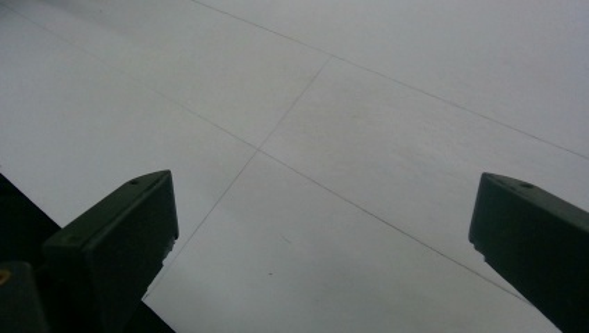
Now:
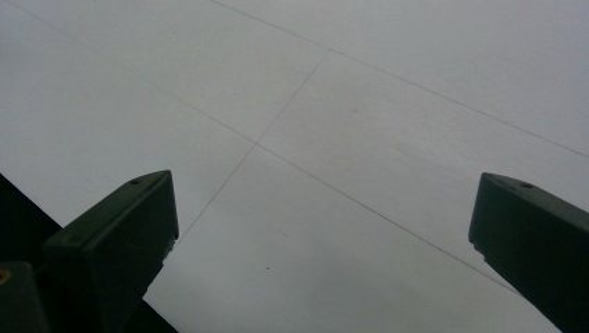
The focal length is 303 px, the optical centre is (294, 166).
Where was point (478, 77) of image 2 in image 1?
[478, 81]
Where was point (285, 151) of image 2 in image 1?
[287, 157]
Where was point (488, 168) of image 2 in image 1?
[489, 170]
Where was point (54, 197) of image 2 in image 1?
[59, 203]
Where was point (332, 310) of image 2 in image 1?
[335, 314]
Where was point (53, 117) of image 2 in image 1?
[58, 123]
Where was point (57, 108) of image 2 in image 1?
[62, 115]
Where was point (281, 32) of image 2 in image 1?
[282, 39]
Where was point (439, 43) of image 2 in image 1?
[439, 49]
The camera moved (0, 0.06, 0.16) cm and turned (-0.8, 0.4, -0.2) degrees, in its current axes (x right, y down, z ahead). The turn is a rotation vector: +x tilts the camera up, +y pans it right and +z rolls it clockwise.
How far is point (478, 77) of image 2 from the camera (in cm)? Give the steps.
In image 1: (478, 81)
Lens distortion: small
Without the rotation = (478, 81) rotated by (0.8, -0.4, 0.2) degrees = (476, 77)
Shift in x = 476 - 478 = -2 px, too small to triangulate
Depth by eye: about 20.2 cm
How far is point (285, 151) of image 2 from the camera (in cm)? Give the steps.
In image 1: (287, 157)
Lens distortion: small
Without the rotation = (287, 157) rotated by (0.8, -0.4, 0.2) degrees = (285, 153)
Shift in y = 153 - 151 = 2 px, too small to triangulate
Depth by eye: about 19.2 cm
